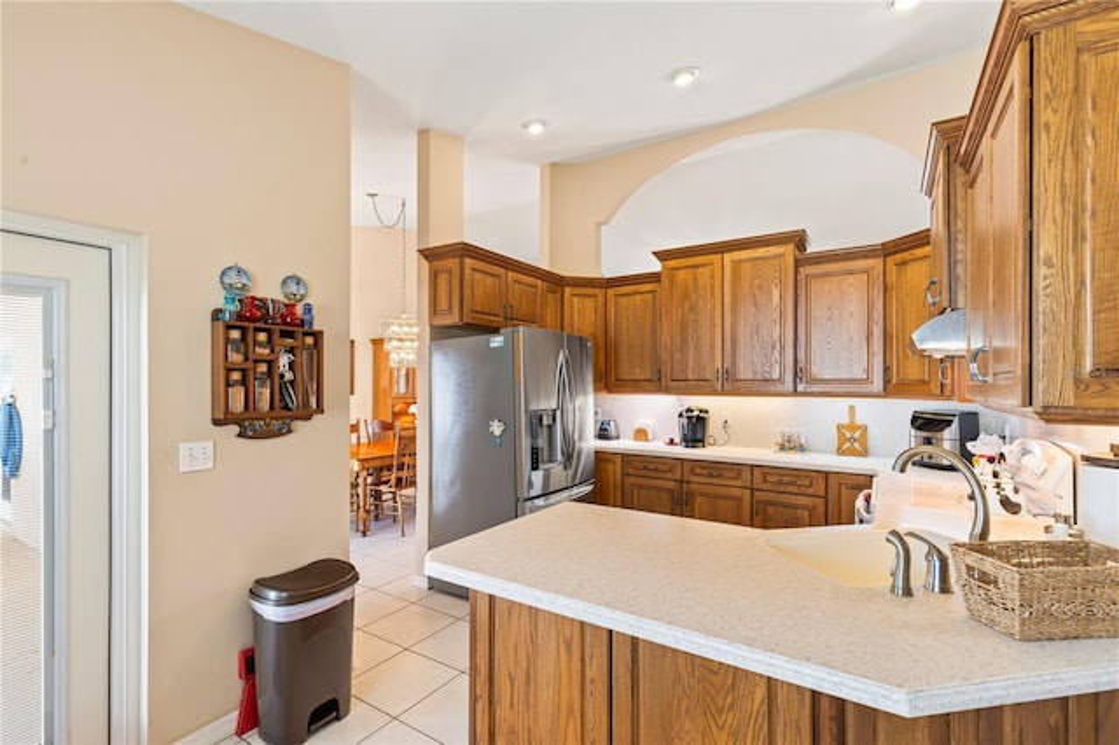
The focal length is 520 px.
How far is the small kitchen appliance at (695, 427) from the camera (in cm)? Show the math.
Edge pixels: (692, 405), (692, 448)
True size: about 32.8 cm
Size in the image = 448 - 405 = 43 px
Distance from the camera = focal length * true size / size in the image = 520 * 32.8 / 43 = 396.7 cm
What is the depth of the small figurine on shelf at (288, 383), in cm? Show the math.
Edge pixels: (285, 348), (288, 410)
True size: about 28.4 cm
Size in the image = sqrt((288 - 285)^2 + (410 - 348)^2) = 62 px
Distance from the camera = focal length * true size / size in the image = 520 * 28.4 / 62 = 238.2 cm
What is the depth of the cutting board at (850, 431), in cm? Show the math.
Edge pixels: (851, 405), (851, 456)
True size: about 36.6 cm
Size in the image = 456 - 405 = 51 px
Distance from the camera = focal length * true size / size in the image = 520 * 36.6 / 51 = 373.2 cm
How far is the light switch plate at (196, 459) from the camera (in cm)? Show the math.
Edge pixels: (178, 456), (214, 456)
True size: about 14.8 cm
Size in the image = 214 - 178 = 36 px
Distance from the camera = focal length * true size / size in the image = 520 * 14.8 / 36 = 213.8 cm
